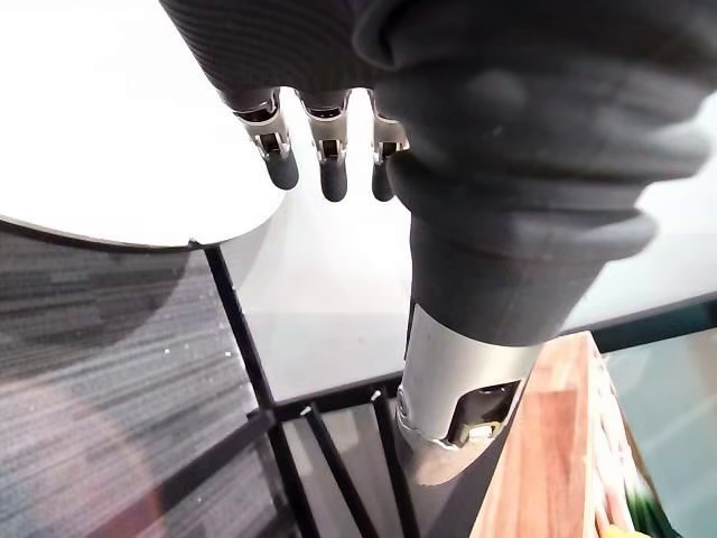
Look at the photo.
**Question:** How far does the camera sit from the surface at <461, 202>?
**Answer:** Looks like 6.6 centimetres.

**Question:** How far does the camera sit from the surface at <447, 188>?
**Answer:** Looks like 6.7 centimetres.

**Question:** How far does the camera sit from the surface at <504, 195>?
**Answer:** Looks like 6.2 centimetres.

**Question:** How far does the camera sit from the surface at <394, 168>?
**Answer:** Looks like 7.6 centimetres.

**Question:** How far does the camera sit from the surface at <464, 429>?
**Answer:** Looks like 10.6 centimetres.

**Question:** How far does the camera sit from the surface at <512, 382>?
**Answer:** Looks like 9.4 centimetres.

